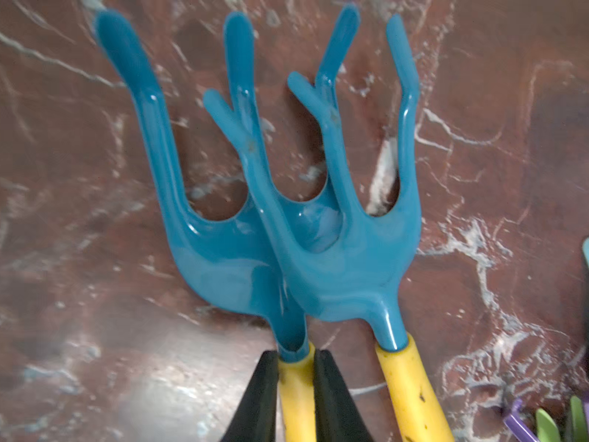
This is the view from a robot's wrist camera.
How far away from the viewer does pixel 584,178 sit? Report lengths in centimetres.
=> It's roughly 13.7 centimetres from the lens.
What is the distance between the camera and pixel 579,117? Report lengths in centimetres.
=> 13.1 centimetres, roughly.
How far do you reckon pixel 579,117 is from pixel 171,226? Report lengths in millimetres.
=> I'd say 207 millimetres.
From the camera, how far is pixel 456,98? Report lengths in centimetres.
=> 11.4 centimetres or so.
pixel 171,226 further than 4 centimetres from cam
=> Yes.
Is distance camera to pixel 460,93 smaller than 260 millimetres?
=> Yes.
